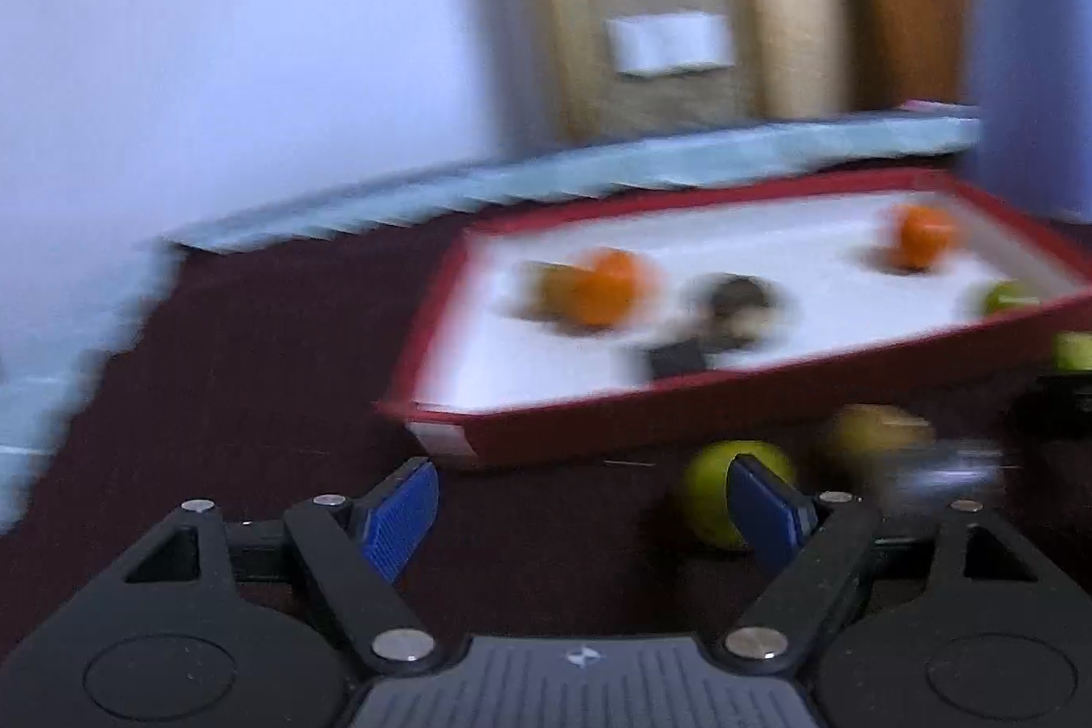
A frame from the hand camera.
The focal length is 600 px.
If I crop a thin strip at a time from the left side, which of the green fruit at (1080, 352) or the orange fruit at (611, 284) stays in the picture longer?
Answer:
The green fruit
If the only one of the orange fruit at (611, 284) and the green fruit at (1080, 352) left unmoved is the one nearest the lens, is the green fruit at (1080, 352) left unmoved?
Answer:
Yes
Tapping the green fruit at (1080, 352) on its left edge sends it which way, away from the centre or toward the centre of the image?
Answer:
Away from the centre
